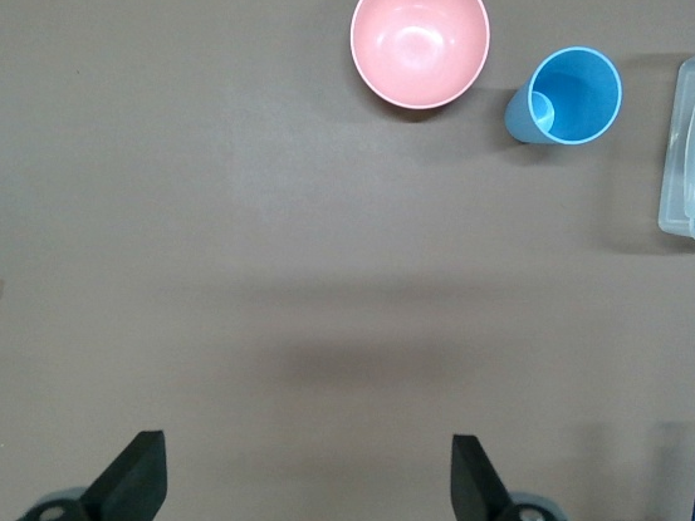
Prompt: distance camera the spot at <186, 303>
Answer in millimeters. Reply in plain English.
Response: 552 mm.

Prompt: distance camera the spot at <156, 462>
Answer in millimeters. Reply in plain English.
Response: 142 mm.

Prompt: distance camera the spot at <333, 502>
Answer in millimeters. Reply in plain English.
Response: 582 mm.

Prompt: distance camera the spot at <150, 117>
Answer in millimeters. Reply in plain English.
Response: 528 mm.

